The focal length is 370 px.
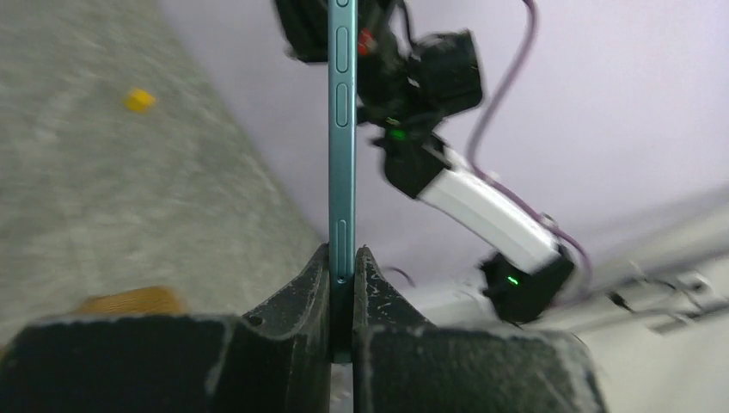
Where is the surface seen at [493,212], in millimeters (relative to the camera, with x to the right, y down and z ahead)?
(146, 4, 417)

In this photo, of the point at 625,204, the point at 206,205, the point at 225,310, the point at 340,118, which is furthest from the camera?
the point at 625,204

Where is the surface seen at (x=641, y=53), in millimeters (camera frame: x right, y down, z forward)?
(481, -268, 634)

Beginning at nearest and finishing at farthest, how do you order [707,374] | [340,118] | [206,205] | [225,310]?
[340,118] → [225,310] → [206,205] → [707,374]

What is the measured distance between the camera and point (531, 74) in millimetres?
678

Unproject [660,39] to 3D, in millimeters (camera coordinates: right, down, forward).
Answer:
(502, -286, 620)

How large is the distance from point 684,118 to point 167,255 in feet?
2.936

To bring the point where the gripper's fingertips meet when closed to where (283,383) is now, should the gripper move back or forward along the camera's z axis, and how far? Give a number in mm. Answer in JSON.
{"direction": "back", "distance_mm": 99}

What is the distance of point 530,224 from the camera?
43.3 cm

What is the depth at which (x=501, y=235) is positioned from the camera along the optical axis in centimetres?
43.1

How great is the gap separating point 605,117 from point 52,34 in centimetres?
91.3

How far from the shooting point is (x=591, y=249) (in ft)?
2.594

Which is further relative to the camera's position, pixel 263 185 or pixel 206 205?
pixel 263 185

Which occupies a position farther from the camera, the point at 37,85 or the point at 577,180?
the point at 577,180

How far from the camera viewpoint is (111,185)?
0.497 meters

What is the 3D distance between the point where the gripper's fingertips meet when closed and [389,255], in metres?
0.738

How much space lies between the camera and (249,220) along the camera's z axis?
27.28 inches

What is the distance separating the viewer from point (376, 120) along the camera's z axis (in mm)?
374

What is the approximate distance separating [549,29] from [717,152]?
1.263 feet

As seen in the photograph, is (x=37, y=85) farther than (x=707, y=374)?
No

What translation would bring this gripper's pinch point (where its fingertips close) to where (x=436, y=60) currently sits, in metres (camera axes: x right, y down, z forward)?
(0.071, -0.150, 0.183)

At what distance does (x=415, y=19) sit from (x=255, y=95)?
36.9 centimetres

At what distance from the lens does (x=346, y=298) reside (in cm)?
9.0

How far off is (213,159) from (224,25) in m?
0.301

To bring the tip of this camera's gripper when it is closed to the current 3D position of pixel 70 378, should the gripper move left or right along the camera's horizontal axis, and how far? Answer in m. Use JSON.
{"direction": "left", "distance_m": 0.019}

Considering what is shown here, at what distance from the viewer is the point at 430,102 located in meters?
0.360

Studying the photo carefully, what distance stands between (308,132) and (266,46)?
19.2cm
